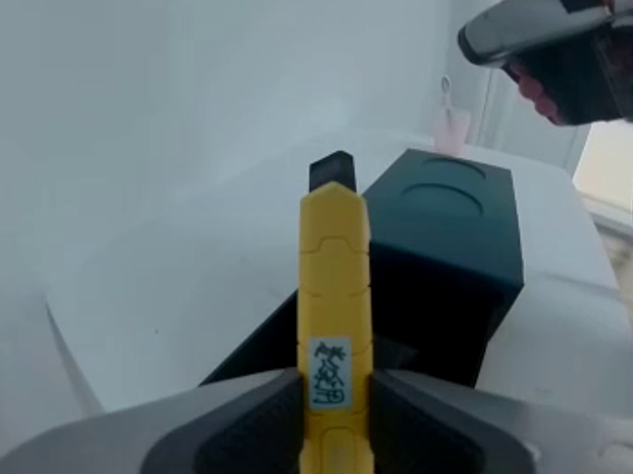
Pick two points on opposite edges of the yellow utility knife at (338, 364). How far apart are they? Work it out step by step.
Actual span ≈ 2.9 cm
Edges: (298, 368), (372, 362)
Span in the image = √((372 - 298)² + (368 - 362)²) = 74 px
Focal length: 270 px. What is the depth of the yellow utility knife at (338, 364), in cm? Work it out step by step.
Distance from the camera = focal length · actual span / span in the image = 270 · 2.9 / 74 = 10.6 cm
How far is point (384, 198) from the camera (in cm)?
27.2
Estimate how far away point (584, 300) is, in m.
0.237
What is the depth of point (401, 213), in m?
0.250
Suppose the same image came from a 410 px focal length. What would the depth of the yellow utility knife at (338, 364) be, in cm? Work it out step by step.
Distance from the camera = focal length · actual span / span in the image = 410 · 2.9 / 74 = 16.1 cm
